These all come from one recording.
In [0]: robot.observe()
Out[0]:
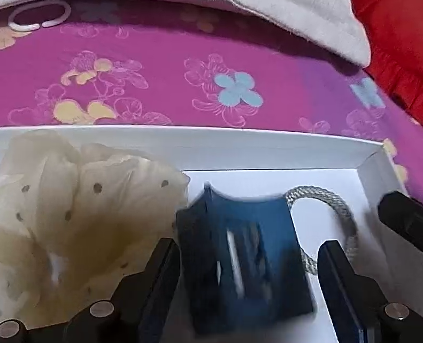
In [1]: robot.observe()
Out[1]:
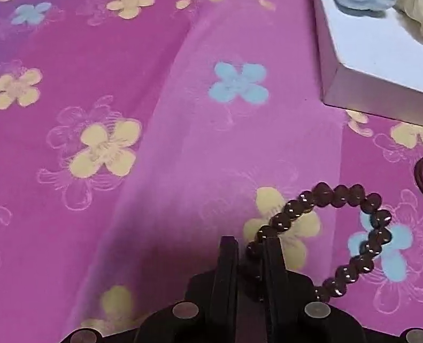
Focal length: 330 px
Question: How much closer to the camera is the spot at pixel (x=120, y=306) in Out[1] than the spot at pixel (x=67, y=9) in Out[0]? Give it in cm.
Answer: 10.1 centimetres.

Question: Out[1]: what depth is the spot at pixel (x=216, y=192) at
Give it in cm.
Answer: About 15.6 centimetres.

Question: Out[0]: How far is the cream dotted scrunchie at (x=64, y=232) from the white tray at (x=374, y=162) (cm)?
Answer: About 20.0 centimetres.

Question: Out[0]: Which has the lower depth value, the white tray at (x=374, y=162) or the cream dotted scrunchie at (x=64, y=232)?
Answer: The cream dotted scrunchie.

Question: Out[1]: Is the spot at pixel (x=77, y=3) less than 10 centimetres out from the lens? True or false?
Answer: False.

